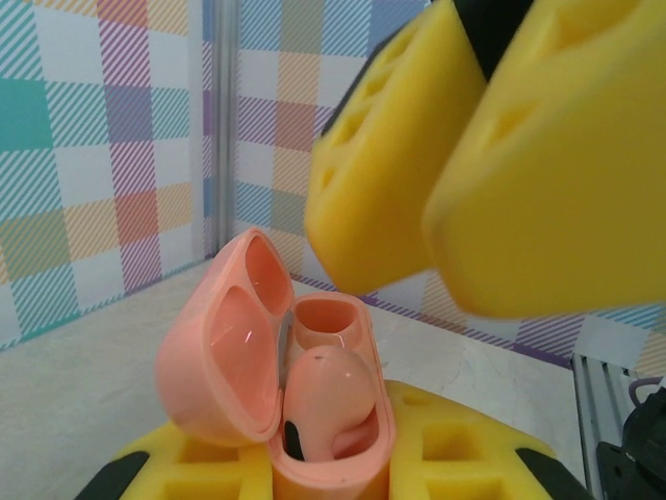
> How far is the surface at <120, 78> beyond the surface at <266, 416> as seen from the camera?
57.7 cm
> Distance, the surface at <29, 160> to the surface at <634, 250>?
67.9 cm
> I'd like to know the distance between the surface at <56, 210> and the surface at <284, 279>.
63.2 cm
> Pick the nearer of the surface at <29, 160> and the surface at <634, 250>.
the surface at <634, 250>
> 5 cm: is the surface at <388, 261> farther than that from the camera? Write 1 for yes and 0 for no.
1
> Quick one: depth of the surface at <56, 210>?
59.7 cm
> Checking: how far is the surface at <284, 279> from my camera right now?
10.2 cm
